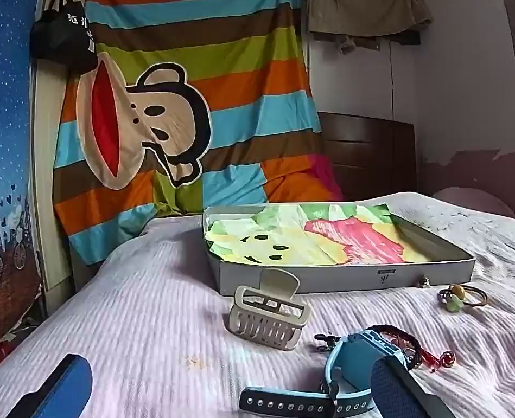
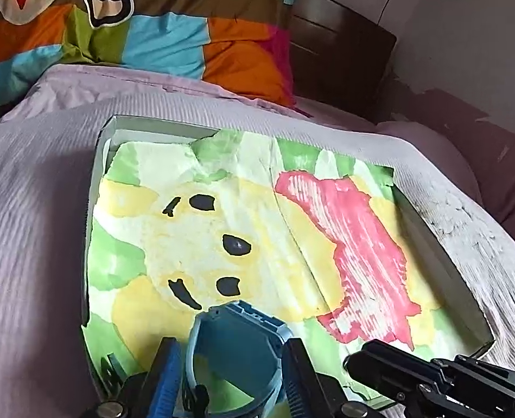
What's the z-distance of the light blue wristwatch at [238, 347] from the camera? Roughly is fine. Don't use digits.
Thirteen centimetres
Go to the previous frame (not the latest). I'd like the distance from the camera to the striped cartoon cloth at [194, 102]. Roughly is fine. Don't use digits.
One hundred sixty-three centimetres
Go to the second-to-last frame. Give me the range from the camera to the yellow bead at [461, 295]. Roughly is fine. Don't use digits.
Thirty centimetres
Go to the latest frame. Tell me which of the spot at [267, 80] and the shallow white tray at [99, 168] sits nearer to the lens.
The shallow white tray at [99, 168]
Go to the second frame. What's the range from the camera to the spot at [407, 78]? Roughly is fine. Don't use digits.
One hundred fifty-two centimetres
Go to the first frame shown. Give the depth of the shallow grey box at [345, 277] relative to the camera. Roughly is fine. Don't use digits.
Thirty-three centimetres
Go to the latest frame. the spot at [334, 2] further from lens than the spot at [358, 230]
Yes
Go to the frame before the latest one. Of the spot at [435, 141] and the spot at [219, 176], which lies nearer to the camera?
The spot at [219, 176]
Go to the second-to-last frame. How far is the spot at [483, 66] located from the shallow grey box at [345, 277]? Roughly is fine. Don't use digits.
One hundred fifty-seven centimetres
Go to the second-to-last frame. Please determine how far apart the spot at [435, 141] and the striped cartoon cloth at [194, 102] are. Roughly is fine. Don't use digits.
One hundred thirty-five centimetres
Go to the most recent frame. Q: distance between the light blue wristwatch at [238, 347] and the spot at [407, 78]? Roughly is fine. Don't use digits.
One hundred seventy-seven centimetres
